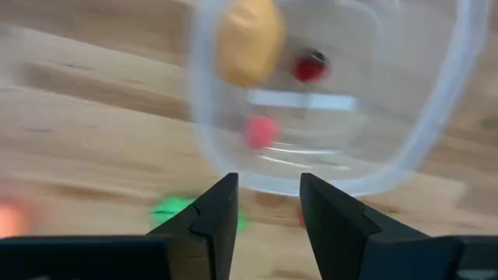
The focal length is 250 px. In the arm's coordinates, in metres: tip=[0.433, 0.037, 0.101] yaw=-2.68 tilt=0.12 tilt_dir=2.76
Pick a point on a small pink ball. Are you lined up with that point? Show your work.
Small pink ball: at (260, 133)
Where the gripper would land: (252, 109)
Error right in the image ≈ 0.007 m
Error up in the image ≈ -0.022 m
Image right, in the arm's axes = (cos(yaw), sin(yaw)) = (cos(-2.68), sin(-2.68)) = (-0.895, -0.445)
Image up, in the arm's axes = (-sin(yaw), cos(yaw)) = (0.445, -0.895)
Move = error right × image right + error up × image up = 0.007 × (-0.895, -0.445) + (-0.022) × (0.445, -0.895) = (-0.016, 0.017) m
Goal = tip + move = (0.433, 0.037) + (-0.016, 0.017) = (0.417, 0.054) m
Length of the move = √((-0.016)² + 0.017²) = 0.023 m
Lined up (within 0.02 m)? 0.023 ≥ 0.02, so no
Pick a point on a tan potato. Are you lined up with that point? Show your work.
Tan potato: at (251, 31)
Where the gripper would land: (252, 109)
Error right in the image ≈ -0.004 m
Error up in the image ≈ 0.060 m
Image right, in the arm's axes = (cos(yaw), sin(yaw)) = (cos(-2.68), sin(-2.68)) = (-0.895, -0.445)
Image up, in the arm's axes = (-sin(yaw), cos(yaw)) = (0.445, -0.895)
Move = error right × image right + error up × image up = -0.004 × (-0.895, -0.445) + 0.060 × (0.445, -0.895) = (0.030, -0.052) m
Goal = tip + move = (0.433, 0.037) + (0.030, -0.052) = (0.463, -0.015) m
Length of the move = √(0.030² + (-0.052)²) = 0.060 m
Lined up (within 0.02 m)? 0.060 ≥ 0.02, so no
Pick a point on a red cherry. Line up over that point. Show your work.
Red cherry: at (310, 66)
Where the gripper would land: (252, 109)
Error right in the image ≈ 0.040 m
Error up in the image ≈ 0.036 m
Image right, in the arm's axes = (cos(yaw), sin(yaw)) = (cos(-2.68), sin(-2.68)) = (-0.895, -0.445)
Image up, in the arm's axes = (-sin(yaw), cos(yaw)) = (0.445, -0.895)
Move = error right × image right + error up × image up = 0.040 × (-0.895, -0.445) + 0.036 × (0.445, -0.895) = (-0.020, -0.050) m
Goal = tip + move = (0.433, 0.037) + (-0.020, -0.050) = (0.413, -0.013) m
Length of the move = √((-0.020)² + (-0.050)²) = 0.054 m
Lined up before moving (within 0.02 m)? 0.054 ≥ 0.02, so no
